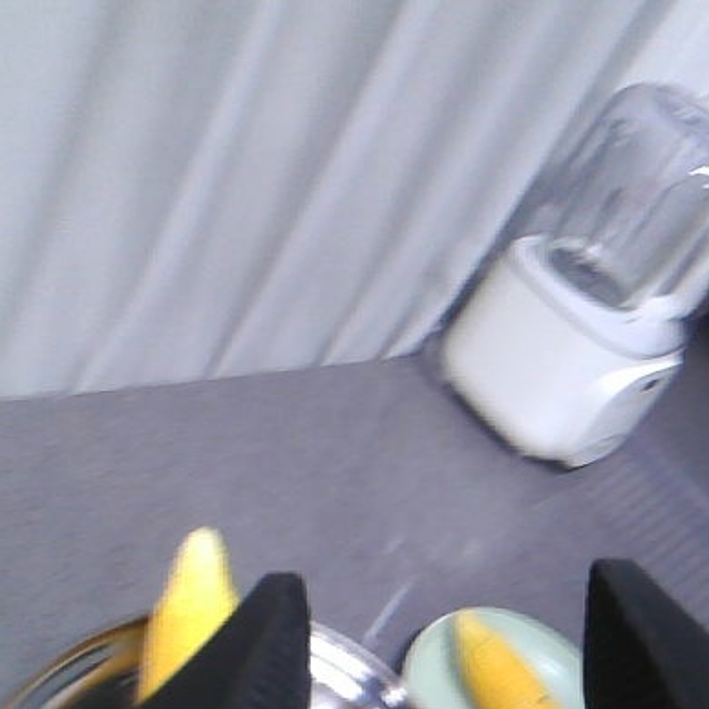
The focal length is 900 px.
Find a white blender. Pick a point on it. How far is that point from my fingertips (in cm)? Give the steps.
Where the fingertips would meet: at (448, 626), depth ≈ 12.0 cm
White blender: at (565, 342), depth ≈ 88.5 cm
Forward = object depth - fingertip depth = 88.5 - 12.0 = 76.5 cm
Right of the fingertips ≈ 11.6 cm
Down from the fingertips ≈ -8.7 cm
Total distance = √(forward² + right² + down²) = √(76.5² + 11.6² + (-8.7)²) = 77.9 cm
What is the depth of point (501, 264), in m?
0.919
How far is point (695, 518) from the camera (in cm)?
108.7
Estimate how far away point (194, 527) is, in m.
0.681
